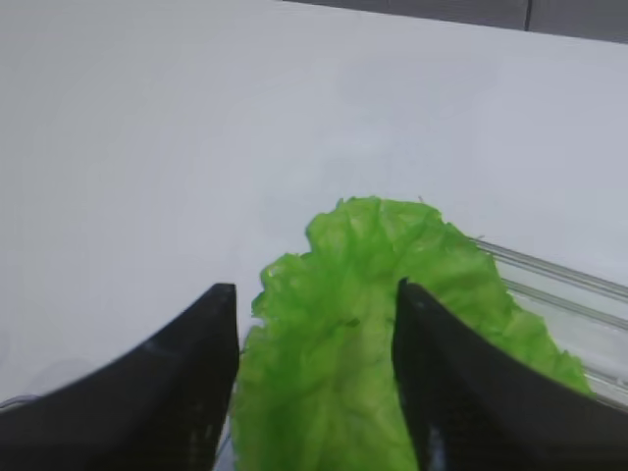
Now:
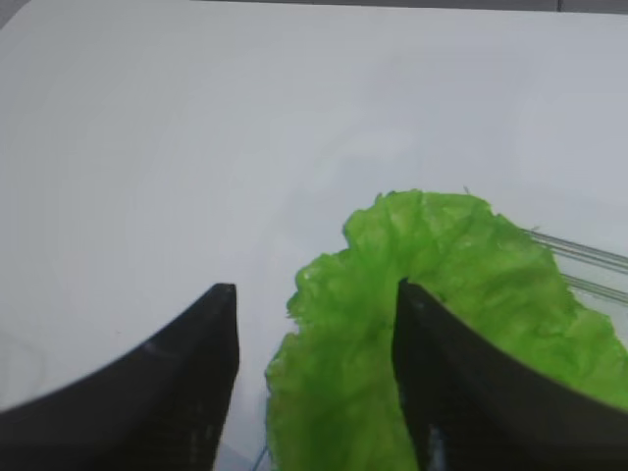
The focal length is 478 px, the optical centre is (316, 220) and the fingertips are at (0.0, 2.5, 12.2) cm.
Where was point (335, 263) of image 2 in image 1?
[297, 262]
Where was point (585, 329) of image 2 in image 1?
[521, 329]
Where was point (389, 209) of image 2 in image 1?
[349, 214]
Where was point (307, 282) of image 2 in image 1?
[271, 279]
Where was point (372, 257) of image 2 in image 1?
[332, 258]
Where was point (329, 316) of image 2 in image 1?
[291, 312]
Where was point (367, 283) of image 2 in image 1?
[327, 282]
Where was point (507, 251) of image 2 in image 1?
[455, 257]
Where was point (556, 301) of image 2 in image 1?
[496, 303]
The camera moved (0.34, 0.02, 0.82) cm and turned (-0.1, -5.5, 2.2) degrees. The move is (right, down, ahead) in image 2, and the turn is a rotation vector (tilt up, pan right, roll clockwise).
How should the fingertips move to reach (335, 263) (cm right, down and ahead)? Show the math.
In image 1: (297, 262)
Lens distortion: small
With the camera's turn undone = (297, 262) rotated by (0.1, 5.5, -2.2) degrees = (345, 261)
Parallax in x = 345 - 335 = 10 px
Pixels from centre = 345 - 316 = 29 px
Depth = (focal length * move right - pixels from centre * move ahead) / parallax = (478 * 0.34 - 29 * 0.82) / 10 = (162.52 - 23.78) / 10 = 138.74 / 10 = 13.9 cm
Right of the camera = (x - centre x) * depth / focal length = (335 - 316) * 13.9 / 478 = 0.6 cm
Down from the camera = (y - centre y) * depth / focal length = (263 - 220) * 13.9 / 478 = 1.3 cm
From the fingertips = (right, down, depth) - fingertips = (0.6, 1.3, 13.9) - (0.0, 2.5, 12.2) = (0.6, -1.2, 1.7) cm
Between the fingers? no
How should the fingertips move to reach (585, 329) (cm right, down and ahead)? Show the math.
In image 1: (521, 329)
Lens distortion: small
With the camera's turn undone = (521, 329) rotated by (0.1, 5.5, -2.2) degrees = (582, 324)
Parallax in y = 324 - 329 = -5 px, too small to triangulate
Depth ≈ 16.7 cm
Right of the camera = (x - centre x) * depth / focal length = (585 - 316) * 16.7 / 478 = 9.4 cm
Down from the camera = (y - centre y) * depth / focal length = (329 - 220) * 16.7 / 478 = 3.8 cm
From the fingertips = (right, down, depth) - fingertips = (9.4, 3.8, 16.7) - (0.0, 2.5, 12.2) = (9.4, 1.3, 4.5) cm
Between the fingers? no
